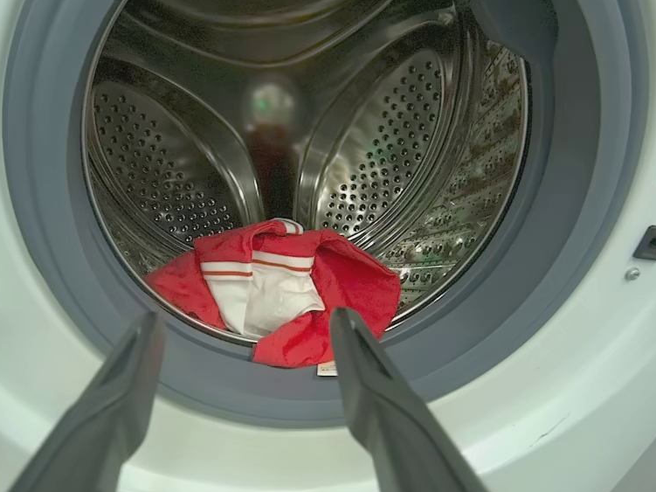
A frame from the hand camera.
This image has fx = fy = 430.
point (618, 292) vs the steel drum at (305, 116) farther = steel drum at (305, 116)
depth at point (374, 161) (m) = 0.533
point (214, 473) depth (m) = 0.291
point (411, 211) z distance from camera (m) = 0.565
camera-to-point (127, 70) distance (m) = 0.419
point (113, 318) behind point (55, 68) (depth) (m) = 0.064
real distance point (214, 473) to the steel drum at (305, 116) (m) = 0.362
